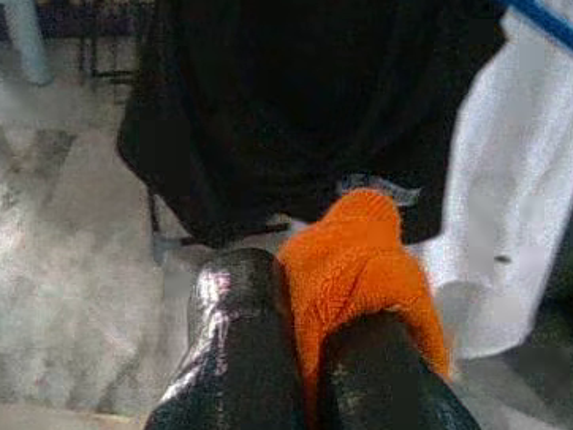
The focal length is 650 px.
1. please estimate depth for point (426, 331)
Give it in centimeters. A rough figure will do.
~8 centimeters
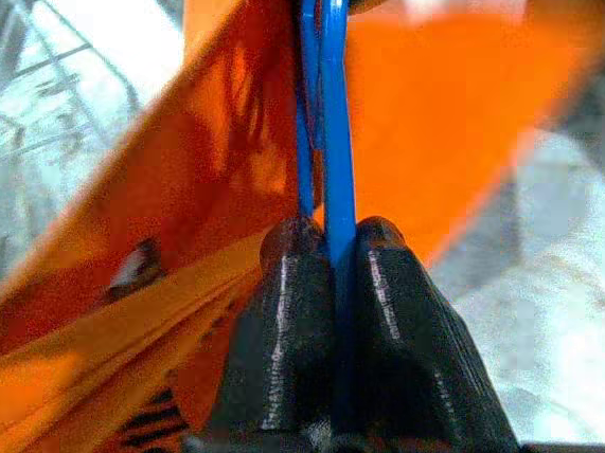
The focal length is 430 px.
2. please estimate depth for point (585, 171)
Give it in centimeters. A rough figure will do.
~84 centimeters
